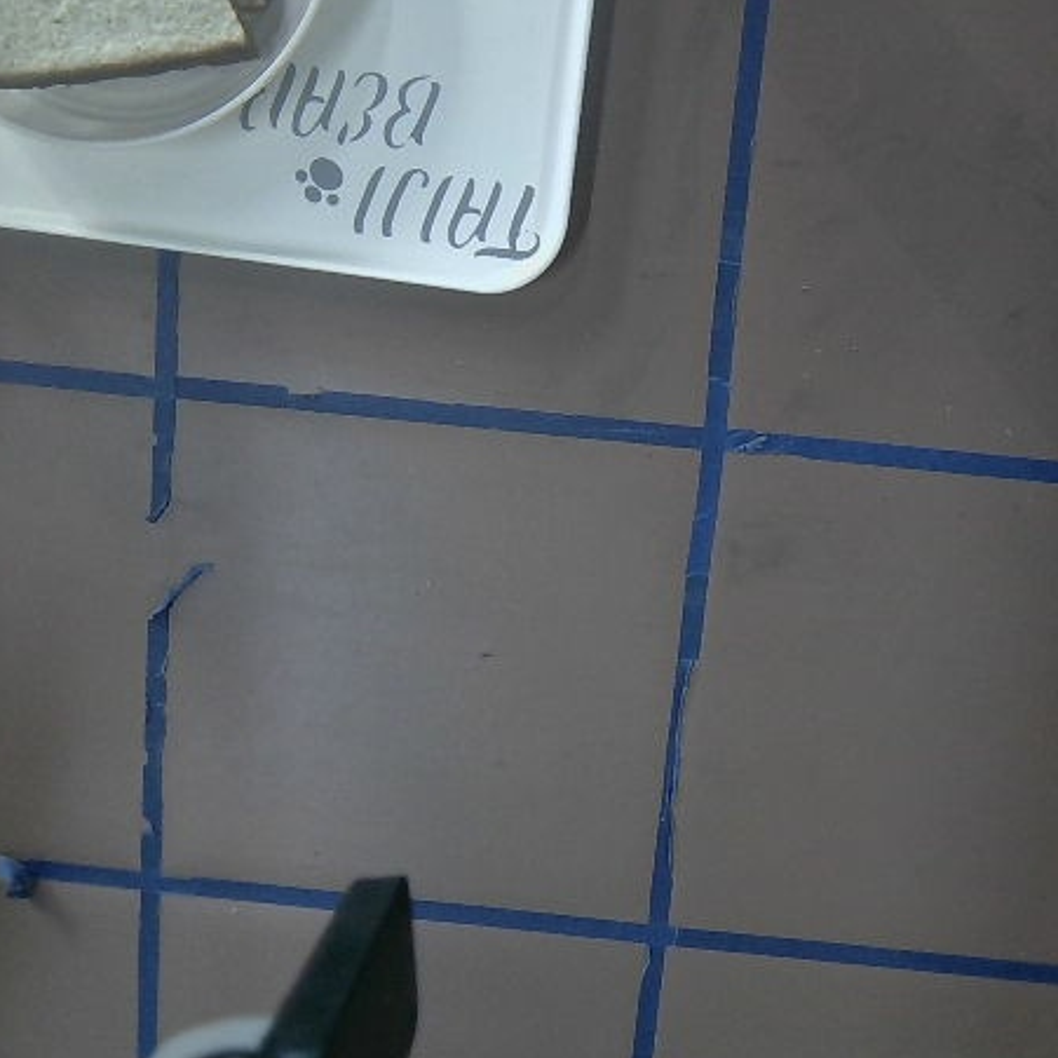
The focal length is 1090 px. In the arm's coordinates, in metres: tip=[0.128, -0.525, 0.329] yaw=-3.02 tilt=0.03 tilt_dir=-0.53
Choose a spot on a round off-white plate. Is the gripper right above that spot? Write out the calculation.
Round off-white plate: pixel (139, 109)
Spot straight below the gripper: (703, 561)
Error right in the image ≈ -0.237 m
Error up in the image ≈ 0.201 m
Image right, in the arm's axes = (cos(yaw), sin(yaw)) = (cos(-3.02), sin(-3.02)) = (-0.993, -0.121)
Image up, in the arm's axes = (-sin(yaw), cos(yaw)) = (0.121, -0.993)
Move = error right * image right + error up * image up = -0.237 * (-0.993, -0.121) + 0.201 * (0.121, -0.993) = (0.260, -0.171) m
Target = tip + move = (0.128, -0.525) + (0.260, -0.171) = (0.388, -0.696) m
Distance to move = sqrt(0.260^2 + (-0.171)^2) = 0.311 m
Lined up (within 0.02 m)? 0.311 >= 0.02, so no
